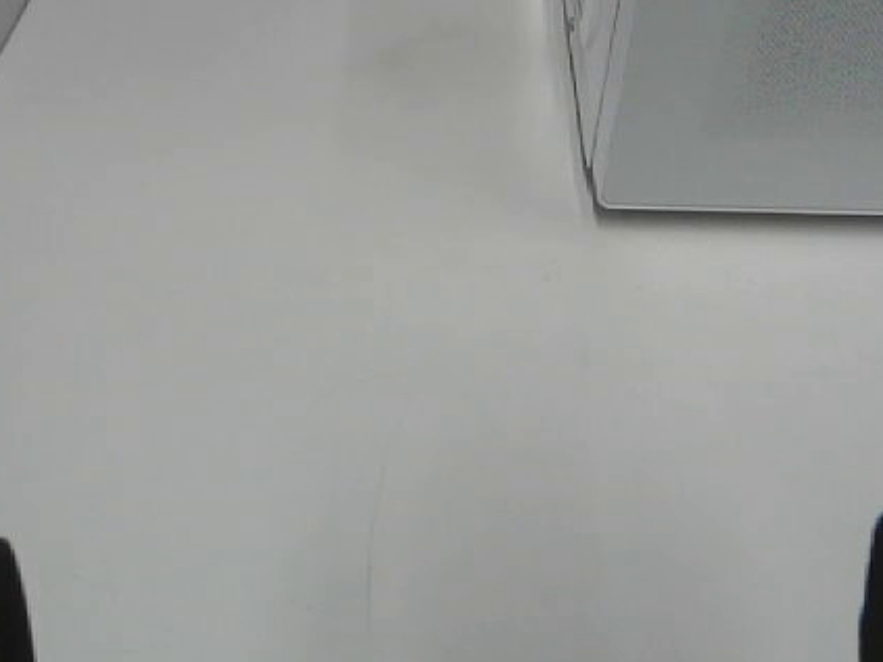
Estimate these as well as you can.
<question>Does the microwave at (858, 34) sit on the left-hand side of the gripper in this picture?</question>
<answer>No.</answer>
<question>vertical offset, wrist-cam image, gripper line to the microwave at (858, 34)</question>
<answer>Up: 2.8 cm.</answer>
<question>How far must you still advance to be level with the microwave at (858, 34)?</question>
<answer>~36.4 cm.</answer>
